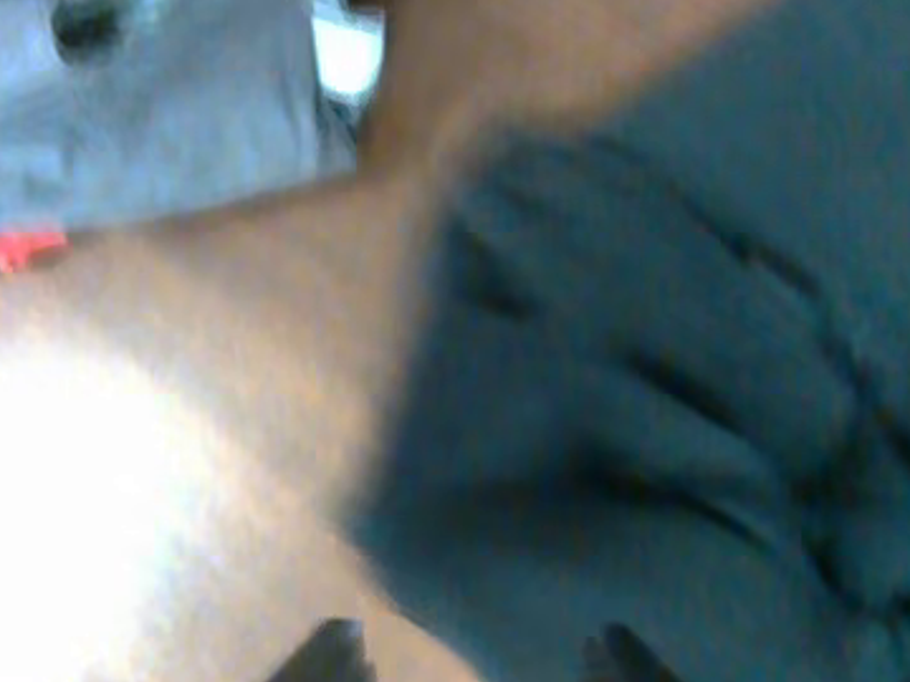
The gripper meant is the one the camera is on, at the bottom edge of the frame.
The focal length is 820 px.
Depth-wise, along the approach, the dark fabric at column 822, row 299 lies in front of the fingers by 0.219 m.
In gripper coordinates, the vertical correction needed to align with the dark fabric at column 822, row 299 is 0.036 m down.
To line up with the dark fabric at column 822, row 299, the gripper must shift right.
